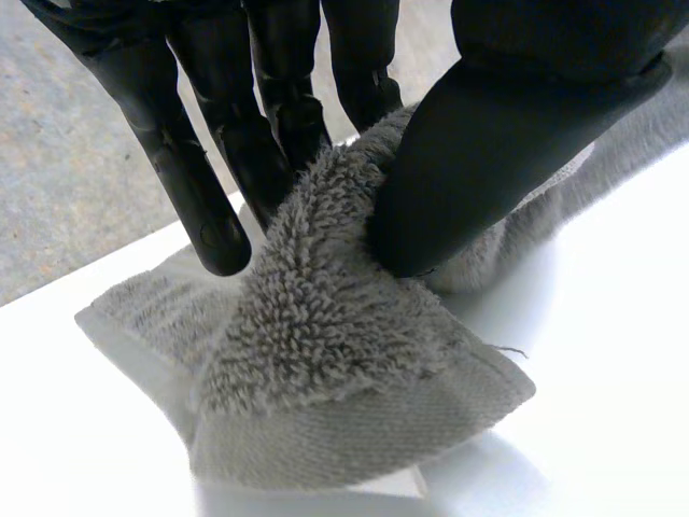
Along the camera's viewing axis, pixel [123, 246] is 556 mm out.
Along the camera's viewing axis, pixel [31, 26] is 463 mm out.
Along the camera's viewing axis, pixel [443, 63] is 723 mm out.
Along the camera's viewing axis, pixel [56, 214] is 514 mm out.
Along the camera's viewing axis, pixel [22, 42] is 463 mm out.
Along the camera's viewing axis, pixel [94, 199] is 529 mm out.
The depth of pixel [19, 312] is 454 mm.
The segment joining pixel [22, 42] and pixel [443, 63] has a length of 594 mm.
